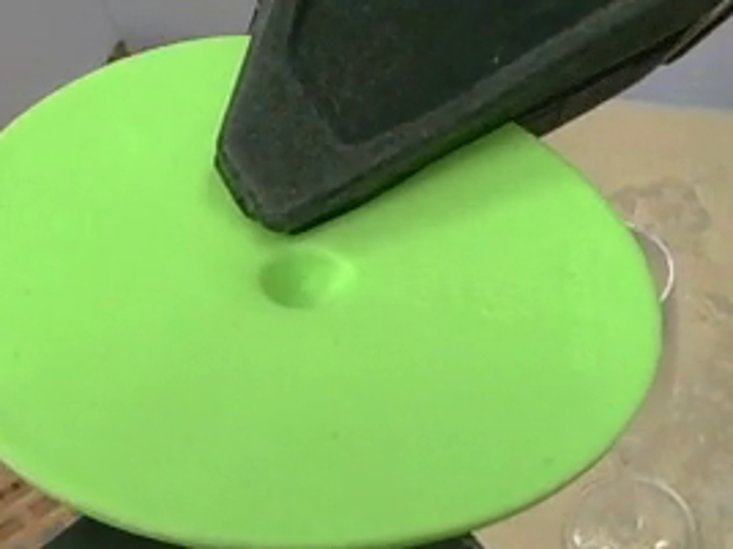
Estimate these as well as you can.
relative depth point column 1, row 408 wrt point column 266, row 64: -0.025m
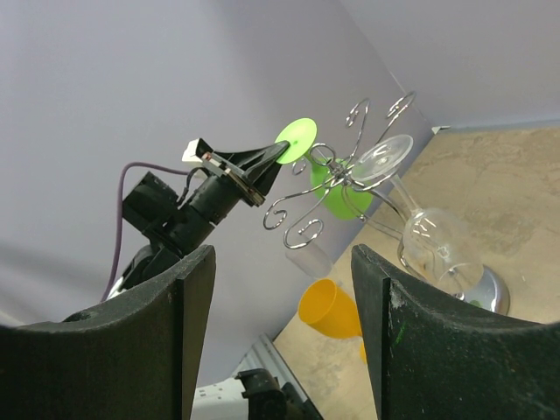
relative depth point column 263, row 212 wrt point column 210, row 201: 0.362m
